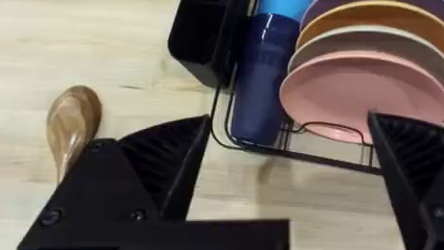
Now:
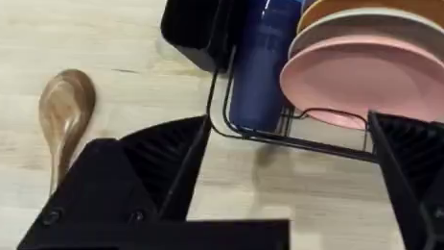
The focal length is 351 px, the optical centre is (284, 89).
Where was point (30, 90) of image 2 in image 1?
[38, 106]
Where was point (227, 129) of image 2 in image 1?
[229, 141]
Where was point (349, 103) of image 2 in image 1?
[346, 117]
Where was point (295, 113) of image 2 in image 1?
[294, 128]
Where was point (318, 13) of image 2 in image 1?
[316, 30]
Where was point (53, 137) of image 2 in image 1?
[59, 151]
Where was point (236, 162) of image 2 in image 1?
[236, 175]
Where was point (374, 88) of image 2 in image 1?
[369, 102]
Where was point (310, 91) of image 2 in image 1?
[308, 106]
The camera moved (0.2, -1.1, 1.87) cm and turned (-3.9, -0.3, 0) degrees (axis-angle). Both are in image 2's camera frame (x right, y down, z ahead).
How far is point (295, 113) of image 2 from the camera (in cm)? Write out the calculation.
Match in image 1: (294, 128)
Lens distortion: small
With the camera's turn undone = (294, 128) rotated by (3.9, 0.3, 0) degrees = (296, 104)
Disparity in y = 104 - 113 = -9 px, too small to triangulate
Depth ≈ 45.0 cm
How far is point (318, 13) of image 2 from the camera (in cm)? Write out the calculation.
Match in image 1: (316, 30)
Lens distortion: small
With the camera's turn undone = (316, 30) rotated by (3.9, 0.3, 0) degrees = (318, 5)
Disparity in y = 5 - 13 = -8 px, too small to triangulate
Depth ≈ 33.5 cm
